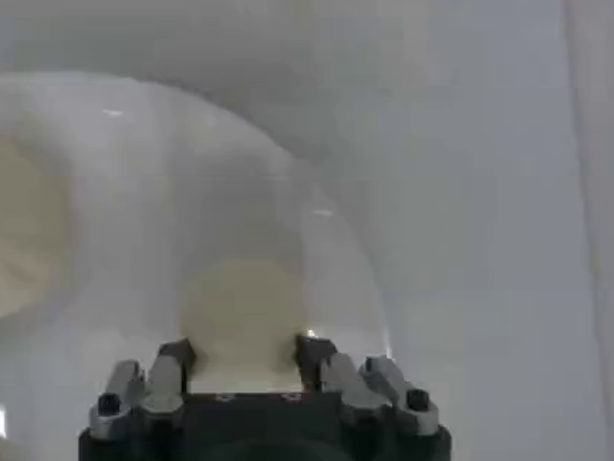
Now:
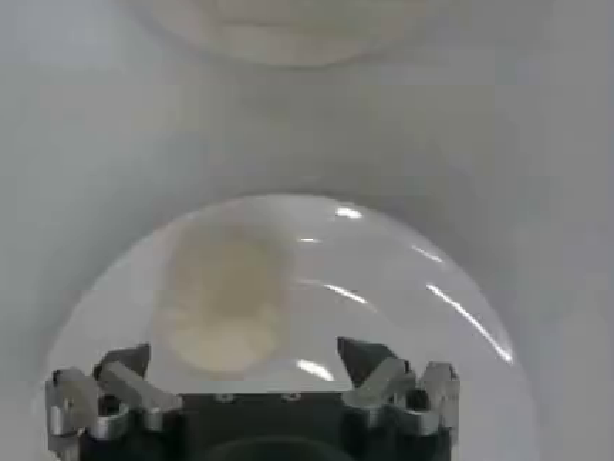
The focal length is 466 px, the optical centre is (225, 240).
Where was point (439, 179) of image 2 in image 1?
[259, 60]
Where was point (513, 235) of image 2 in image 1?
[349, 122]
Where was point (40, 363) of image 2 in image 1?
out of view
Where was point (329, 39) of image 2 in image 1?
out of view
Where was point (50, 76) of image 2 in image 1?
out of view
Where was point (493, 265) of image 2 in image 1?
[331, 158]
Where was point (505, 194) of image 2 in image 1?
[335, 74]
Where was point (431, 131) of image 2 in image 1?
[243, 1]
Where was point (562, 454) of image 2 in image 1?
[423, 363]
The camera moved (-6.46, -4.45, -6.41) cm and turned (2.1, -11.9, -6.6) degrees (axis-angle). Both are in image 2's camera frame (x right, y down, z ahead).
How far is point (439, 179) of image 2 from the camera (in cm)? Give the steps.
In image 1: (259, 60)
Lens distortion: small
Without the rotation = (259, 60) rotated by (-2.1, 11.9, 6.6) degrees = (378, 83)
Parallax in y = 83 - 179 = -96 px
Pixels from centre = 83 - 240 = -157 px
Depth = (focal length · move down - pixels from centre · move ahead) / parallax = (466 · (-4.45) - (-157) · (-6.41)) / (-96) = (-2073.7 - 1006.37) / (-96) = -3080.07 / (-96) = 32.1 cm
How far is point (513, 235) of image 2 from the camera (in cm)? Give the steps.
In image 1: (349, 122)
Lens distortion: small
Without the rotation = (349, 122) rotated by (-2.1, 11.9, 6.6) degrees = (472, 153)
Parallax in y = 153 - 235 = -82 px
Pixels from centre = 153 - 240 = -87 px
Depth = (focal length · move down - pixels from centre · move ahead) / parallax = (466 · (-4.45) - (-87) · (-6.41)) / (-82) = (-2073.7 - 557.67) / (-82) = -2631.37 / (-82) = 32.1 cm
